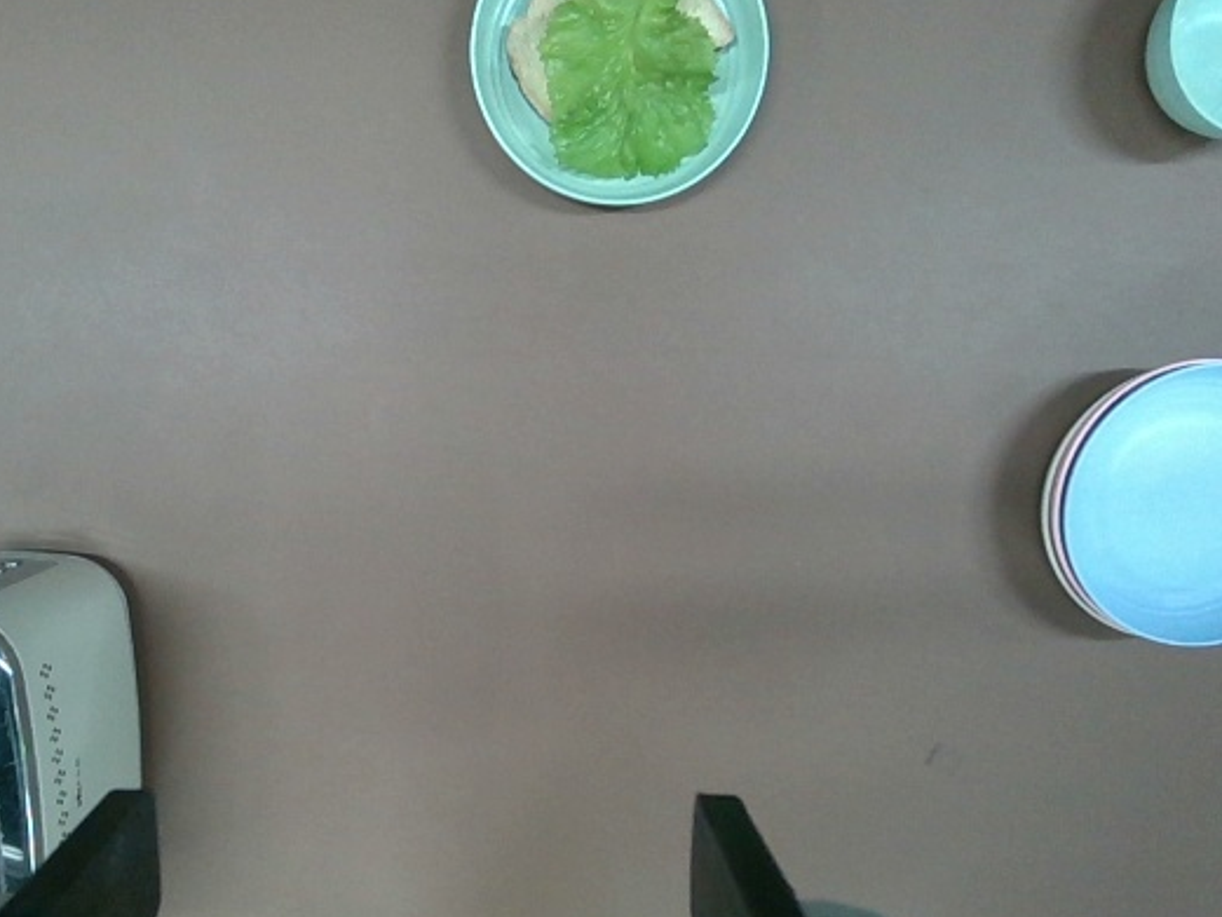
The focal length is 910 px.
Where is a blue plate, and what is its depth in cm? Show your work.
Pixel: (1143, 500)
Opposite edges: (1143, 385), (1143, 636)
Apparent size = 636 - 385 = 251 px
Real size ≈ 18.2 cm
Distance = focal length * real size / apparent size = 910 * 18.2 / 251 = 66.0 cm
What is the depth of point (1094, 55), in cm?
62.2
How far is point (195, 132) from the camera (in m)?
0.622
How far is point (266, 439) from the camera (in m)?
0.655
